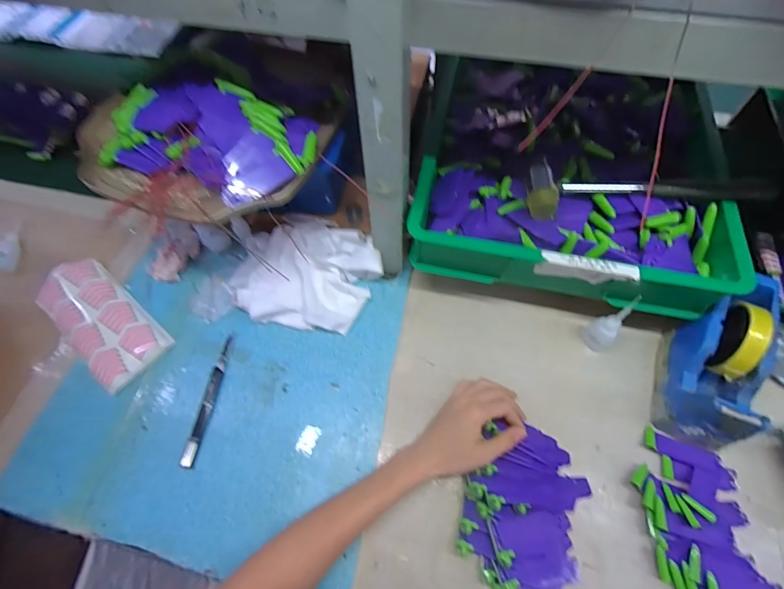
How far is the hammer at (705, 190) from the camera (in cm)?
44.9
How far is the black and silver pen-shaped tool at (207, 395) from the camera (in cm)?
49.4
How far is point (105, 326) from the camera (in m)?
0.535
